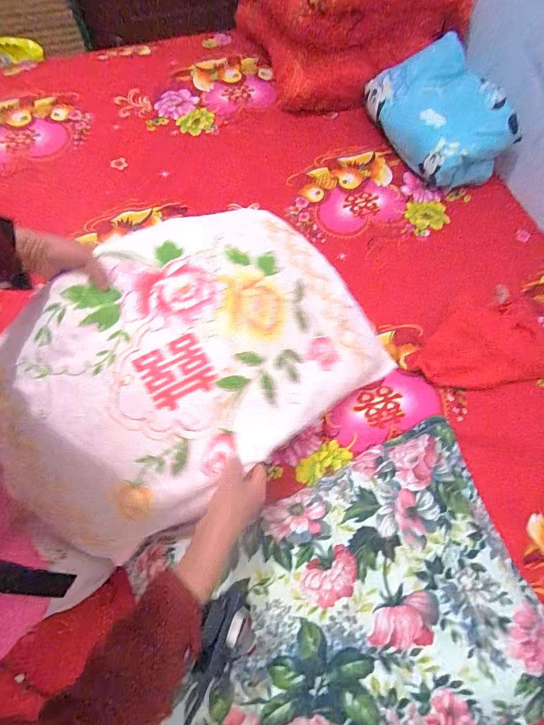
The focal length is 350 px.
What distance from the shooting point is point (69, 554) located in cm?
53.4

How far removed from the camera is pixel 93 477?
1.536ft

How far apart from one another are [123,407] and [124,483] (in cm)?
10.2

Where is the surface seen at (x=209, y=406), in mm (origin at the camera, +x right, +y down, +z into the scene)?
(-85, 60, 477)

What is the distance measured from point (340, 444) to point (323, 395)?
0.419 ft

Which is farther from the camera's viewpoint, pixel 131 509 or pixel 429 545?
pixel 429 545

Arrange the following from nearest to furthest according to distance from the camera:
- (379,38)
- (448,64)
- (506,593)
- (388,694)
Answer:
(388,694) → (506,593) → (448,64) → (379,38)

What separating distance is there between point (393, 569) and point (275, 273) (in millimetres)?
507

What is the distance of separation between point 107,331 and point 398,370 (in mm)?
537

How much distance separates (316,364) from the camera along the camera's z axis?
595mm

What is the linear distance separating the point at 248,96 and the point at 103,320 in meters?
0.892

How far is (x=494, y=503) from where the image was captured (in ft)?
2.056

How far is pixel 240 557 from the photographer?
20.06 inches

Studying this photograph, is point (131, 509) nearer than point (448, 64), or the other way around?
point (131, 509)

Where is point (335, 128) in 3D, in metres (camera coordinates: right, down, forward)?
(0.189, -0.696, 1.041)

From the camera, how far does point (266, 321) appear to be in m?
0.556

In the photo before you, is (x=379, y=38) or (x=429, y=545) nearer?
(x=429, y=545)

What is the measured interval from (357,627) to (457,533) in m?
0.210

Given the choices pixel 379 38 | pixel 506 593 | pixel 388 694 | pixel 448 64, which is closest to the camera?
pixel 388 694

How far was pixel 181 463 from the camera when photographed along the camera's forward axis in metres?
0.463

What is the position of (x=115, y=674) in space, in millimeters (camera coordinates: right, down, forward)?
(-133, 265, 298)

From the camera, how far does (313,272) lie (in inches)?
26.42

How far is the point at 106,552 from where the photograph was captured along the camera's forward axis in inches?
21.13
